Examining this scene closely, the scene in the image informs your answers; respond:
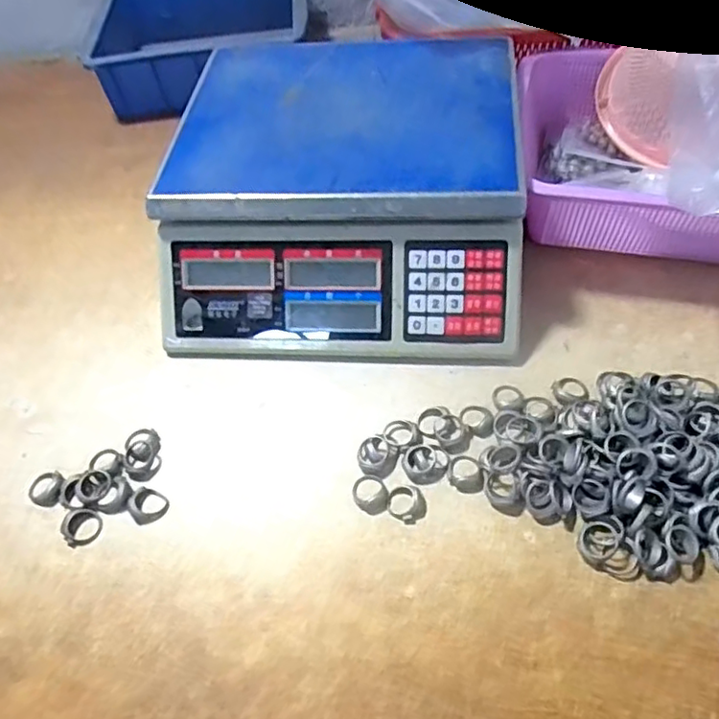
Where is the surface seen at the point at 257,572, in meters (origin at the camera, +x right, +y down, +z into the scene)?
(-0.065, 0.136, 0.395)

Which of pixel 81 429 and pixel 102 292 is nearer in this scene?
pixel 81 429

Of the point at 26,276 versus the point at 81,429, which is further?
the point at 26,276

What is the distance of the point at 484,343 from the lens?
18.37 inches

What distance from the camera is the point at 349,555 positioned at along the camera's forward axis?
0.40m

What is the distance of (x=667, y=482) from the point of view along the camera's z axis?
0.39 meters

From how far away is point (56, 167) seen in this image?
65.4 cm

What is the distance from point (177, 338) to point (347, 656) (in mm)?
270

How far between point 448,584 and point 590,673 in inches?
3.54

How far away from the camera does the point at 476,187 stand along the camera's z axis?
442 millimetres

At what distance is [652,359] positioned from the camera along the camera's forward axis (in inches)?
18.26

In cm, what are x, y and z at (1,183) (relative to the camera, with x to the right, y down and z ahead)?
(-37.4, -18.4, 64.8)

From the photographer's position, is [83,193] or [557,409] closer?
[557,409]

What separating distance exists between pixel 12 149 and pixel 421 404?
549 millimetres

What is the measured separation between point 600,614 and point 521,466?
0.10 meters

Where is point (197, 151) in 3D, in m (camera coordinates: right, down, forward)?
(-0.128, -0.165, 0.492)

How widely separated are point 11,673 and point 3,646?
0.059ft

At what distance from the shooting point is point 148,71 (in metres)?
0.67

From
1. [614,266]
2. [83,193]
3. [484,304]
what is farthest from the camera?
[83,193]

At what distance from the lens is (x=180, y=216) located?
1.527 feet

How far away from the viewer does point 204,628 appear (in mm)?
376

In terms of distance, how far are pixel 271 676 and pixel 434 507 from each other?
142 millimetres

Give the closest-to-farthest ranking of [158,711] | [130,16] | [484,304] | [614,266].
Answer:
1. [158,711]
2. [484,304]
3. [614,266]
4. [130,16]
